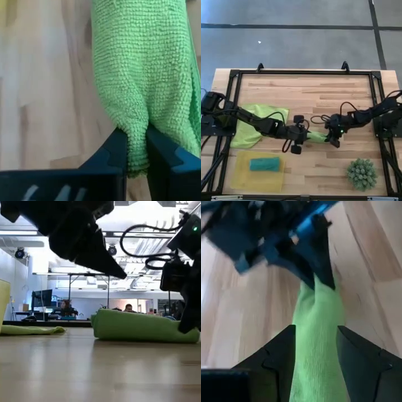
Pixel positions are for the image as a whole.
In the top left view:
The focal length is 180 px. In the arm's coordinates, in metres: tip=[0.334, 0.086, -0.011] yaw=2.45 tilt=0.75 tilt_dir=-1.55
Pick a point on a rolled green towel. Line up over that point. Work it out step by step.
Rolled green towel: at (144, 72)
Spot straight below the gripper: (135, 132)
Offset right in the image ≈ 0.012 m
Offset up in the image ≈ 0.031 m
Image right, in the arm's axes = (cos(yaw), sin(yaw)) = (cos(2.45), sin(2.45)) = (-0.770, 0.638)
Image up, in the arm's axes = (-sin(yaw), cos(yaw)) = (-0.638, -0.770)
Move = offset right * image right + offset up * image up = 0.012 * (-0.770, 0.638) + 0.031 * (-0.638, -0.770) = (-0.029, -0.016) m
New position = tip + move = (0.334, 0.086) + (-0.029, -0.016) = (0.305, 0.070) m
Distance to move = sqrt((-0.029)^2 + (-0.016)^2) = 0.033 m
Lined up before moving (within 0.02 m)? 0.033 >= 0.02, so no
